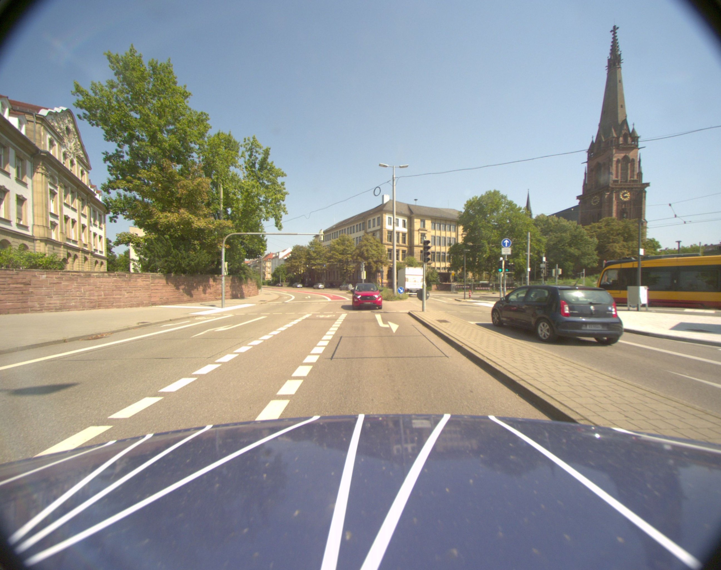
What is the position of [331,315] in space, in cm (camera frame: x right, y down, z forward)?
(-163, 146, 1339)

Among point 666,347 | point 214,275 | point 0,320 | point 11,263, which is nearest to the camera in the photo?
point 666,347

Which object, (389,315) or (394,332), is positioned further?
(389,315)

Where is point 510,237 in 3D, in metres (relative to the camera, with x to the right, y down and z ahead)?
(30.48, -10.25, 51.78)

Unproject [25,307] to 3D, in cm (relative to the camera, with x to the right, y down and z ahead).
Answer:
(-1685, 101, 1266)

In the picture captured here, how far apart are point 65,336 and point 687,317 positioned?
24.9 m

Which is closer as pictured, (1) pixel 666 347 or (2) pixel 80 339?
(1) pixel 666 347

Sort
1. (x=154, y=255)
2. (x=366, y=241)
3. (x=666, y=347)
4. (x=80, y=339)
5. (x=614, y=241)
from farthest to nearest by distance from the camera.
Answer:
(x=614, y=241) → (x=366, y=241) → (x=154, y=255) → (x=80, y=339) → (x=666, y=347)

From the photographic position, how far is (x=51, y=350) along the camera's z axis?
7.18m

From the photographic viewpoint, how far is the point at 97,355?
21.2 feet

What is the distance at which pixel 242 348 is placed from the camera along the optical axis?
6764mm

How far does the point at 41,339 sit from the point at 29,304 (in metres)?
8.21

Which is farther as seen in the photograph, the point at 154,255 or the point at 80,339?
the point at 154,255

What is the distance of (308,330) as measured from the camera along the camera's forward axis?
9.12 m

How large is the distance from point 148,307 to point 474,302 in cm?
2535

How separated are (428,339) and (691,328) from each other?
1053 cm

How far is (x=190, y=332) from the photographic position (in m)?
9.42

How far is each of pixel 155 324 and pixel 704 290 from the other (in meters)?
29.6

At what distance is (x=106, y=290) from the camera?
15.3 metres

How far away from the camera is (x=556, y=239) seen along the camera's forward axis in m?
48.9

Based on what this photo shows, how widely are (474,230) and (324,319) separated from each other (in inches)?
2004

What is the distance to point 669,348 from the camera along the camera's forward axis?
688cm

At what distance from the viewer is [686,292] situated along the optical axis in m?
15.5
